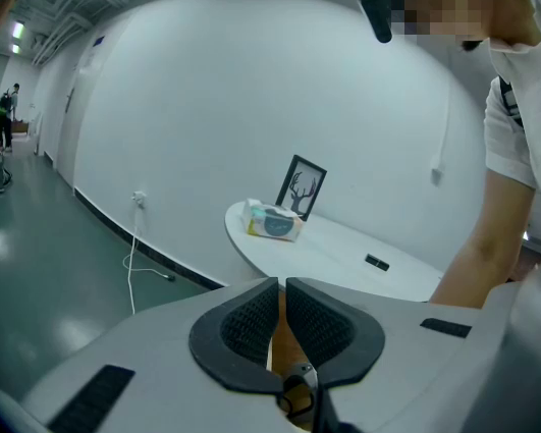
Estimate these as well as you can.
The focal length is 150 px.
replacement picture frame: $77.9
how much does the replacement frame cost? $77.9
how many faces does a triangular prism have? five faces
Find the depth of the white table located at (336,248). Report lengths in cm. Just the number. 42.7
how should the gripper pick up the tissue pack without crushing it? close gently around its sides and lift slowly, since the soft pack can squash easily.
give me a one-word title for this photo workspace
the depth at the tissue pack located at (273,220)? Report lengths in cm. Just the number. 31.6
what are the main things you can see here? framed picture, tissue pack, tables, gripper, people, power cord
